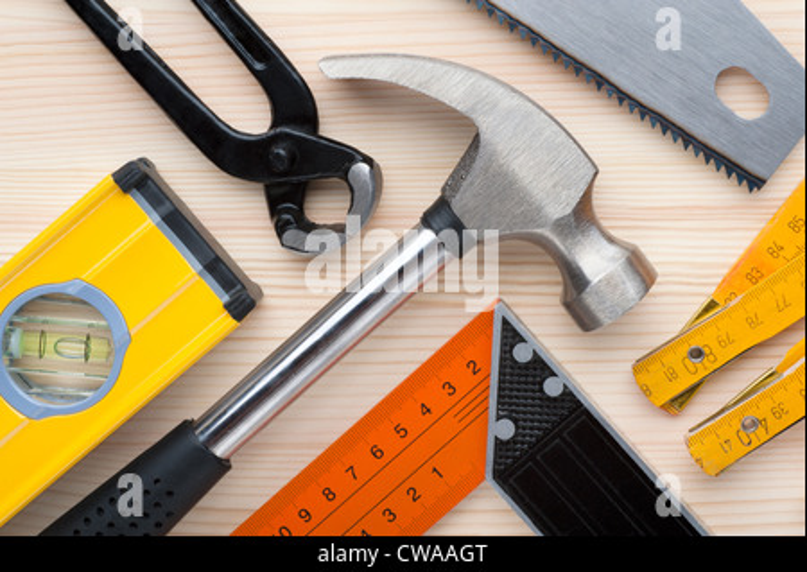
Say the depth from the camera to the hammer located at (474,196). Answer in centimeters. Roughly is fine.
approx. 41 cm

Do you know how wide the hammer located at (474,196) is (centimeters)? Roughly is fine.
approx. 11 cm

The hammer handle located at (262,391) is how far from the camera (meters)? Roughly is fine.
approx. 0.42 m

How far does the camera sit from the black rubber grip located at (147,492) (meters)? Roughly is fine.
approx. 0.42 m

